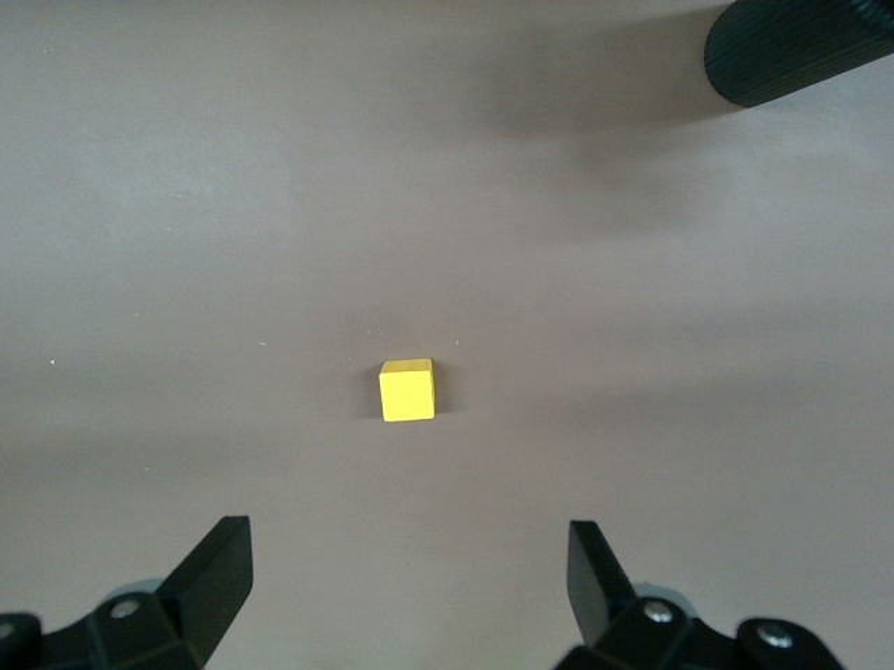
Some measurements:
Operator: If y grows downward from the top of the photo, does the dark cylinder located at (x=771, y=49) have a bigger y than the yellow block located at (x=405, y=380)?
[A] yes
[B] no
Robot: [B]
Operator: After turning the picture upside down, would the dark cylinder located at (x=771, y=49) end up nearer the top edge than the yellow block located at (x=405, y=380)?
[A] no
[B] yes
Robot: [A]
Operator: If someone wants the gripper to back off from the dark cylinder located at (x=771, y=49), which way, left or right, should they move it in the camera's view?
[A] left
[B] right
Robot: [A]
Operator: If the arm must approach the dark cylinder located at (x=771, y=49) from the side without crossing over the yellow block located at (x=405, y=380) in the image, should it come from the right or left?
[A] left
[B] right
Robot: [B]
